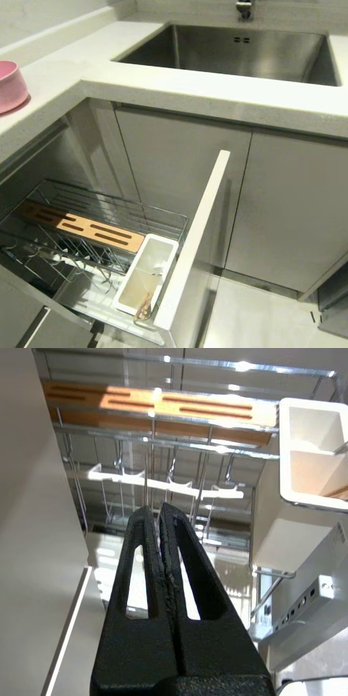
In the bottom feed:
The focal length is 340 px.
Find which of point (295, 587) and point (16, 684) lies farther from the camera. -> Point (295, 587).
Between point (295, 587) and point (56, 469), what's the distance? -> 49.6 centimetres.
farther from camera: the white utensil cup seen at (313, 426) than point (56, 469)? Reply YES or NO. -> YES.
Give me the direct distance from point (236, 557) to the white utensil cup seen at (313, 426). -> 55.6 centimetres.
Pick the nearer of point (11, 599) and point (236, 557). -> Point (11, 599).
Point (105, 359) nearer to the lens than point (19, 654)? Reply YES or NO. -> NO.
